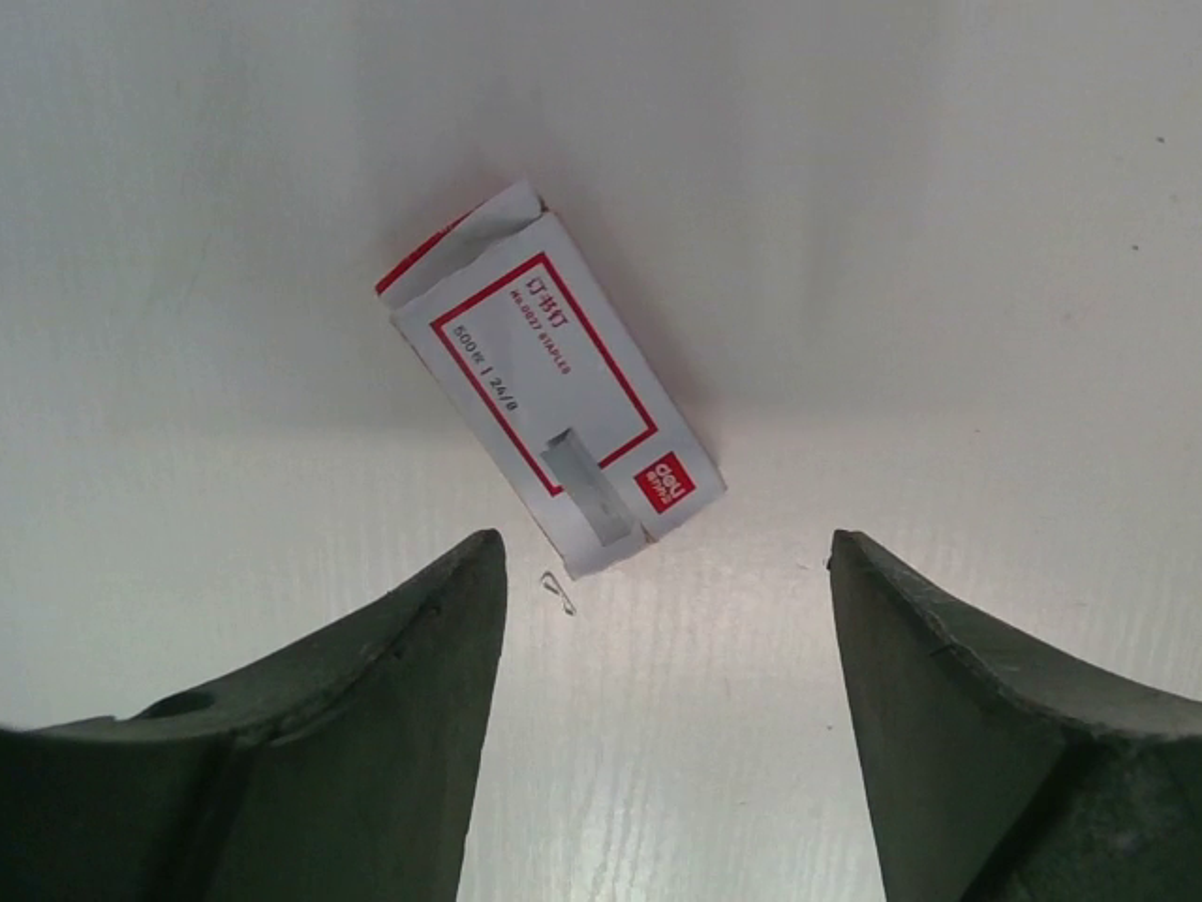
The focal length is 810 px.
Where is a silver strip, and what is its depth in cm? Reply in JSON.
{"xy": [590, 485], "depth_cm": 16.9}
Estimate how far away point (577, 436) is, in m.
0.166
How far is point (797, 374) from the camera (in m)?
0.181
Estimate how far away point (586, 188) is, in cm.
16.6
